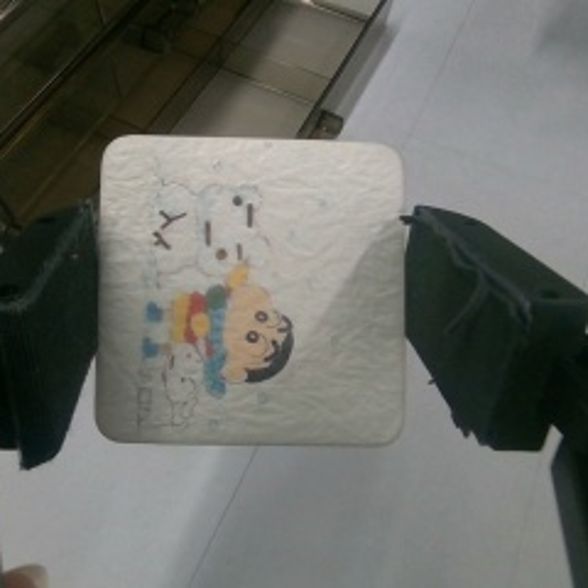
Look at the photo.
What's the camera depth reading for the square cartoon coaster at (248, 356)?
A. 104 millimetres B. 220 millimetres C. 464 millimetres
A.

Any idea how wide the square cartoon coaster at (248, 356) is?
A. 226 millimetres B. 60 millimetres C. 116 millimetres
B.

